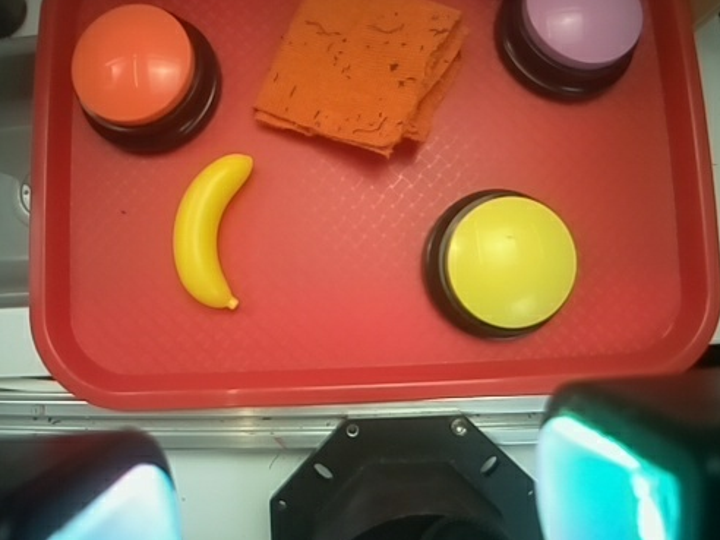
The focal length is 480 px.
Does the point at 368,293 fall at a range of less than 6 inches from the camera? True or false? False.
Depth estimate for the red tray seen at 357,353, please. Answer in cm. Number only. 28.5
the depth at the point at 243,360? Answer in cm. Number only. 28.4
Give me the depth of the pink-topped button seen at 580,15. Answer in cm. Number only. 27.0
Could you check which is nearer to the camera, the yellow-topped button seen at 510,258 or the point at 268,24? yellow-topped button seen at 510,258
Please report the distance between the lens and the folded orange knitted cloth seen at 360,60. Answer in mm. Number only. 276
